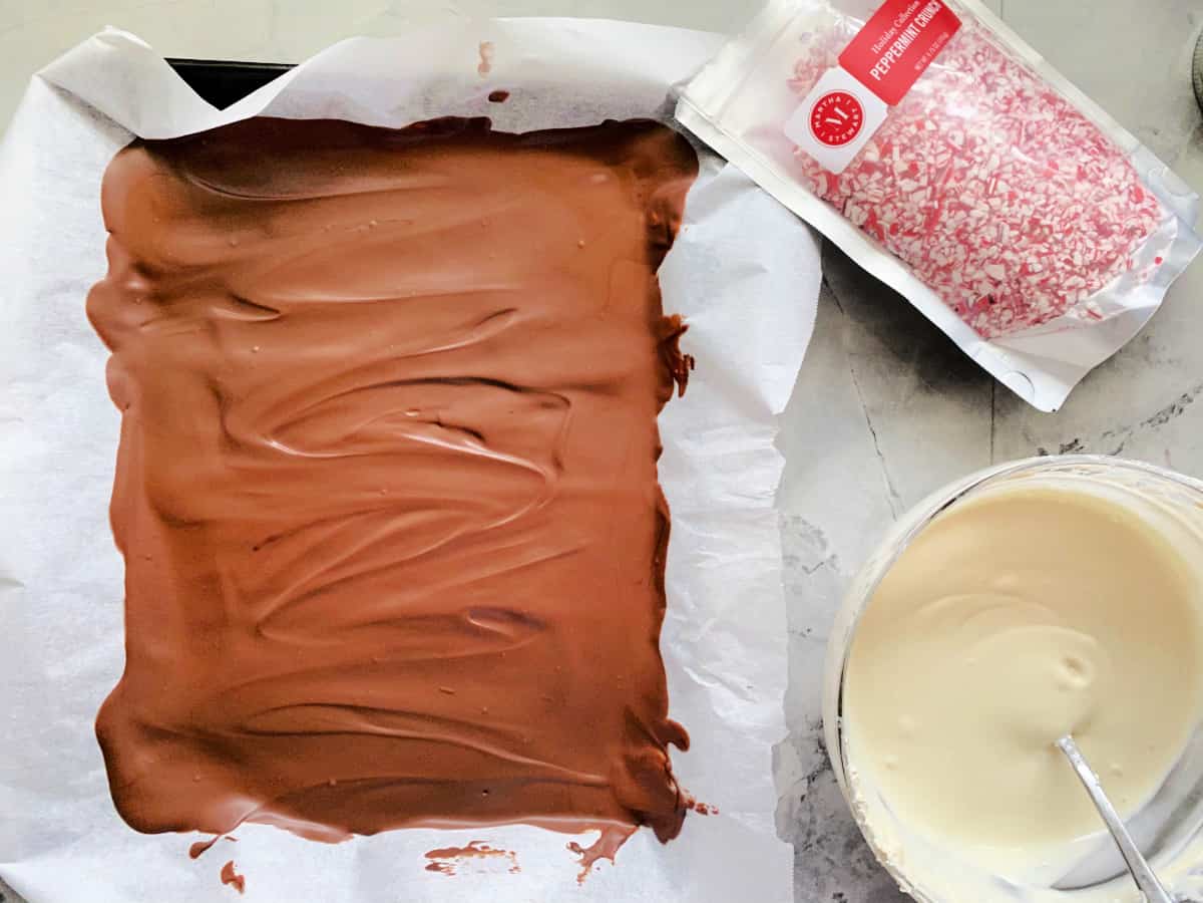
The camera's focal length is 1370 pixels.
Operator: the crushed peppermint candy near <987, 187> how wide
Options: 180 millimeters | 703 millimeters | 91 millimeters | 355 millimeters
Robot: 91 millimeters
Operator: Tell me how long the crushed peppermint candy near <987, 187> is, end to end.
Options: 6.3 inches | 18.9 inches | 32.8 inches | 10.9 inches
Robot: 6.3 inches
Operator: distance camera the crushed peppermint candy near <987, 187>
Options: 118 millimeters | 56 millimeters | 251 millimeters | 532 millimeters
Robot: 532 millimeters
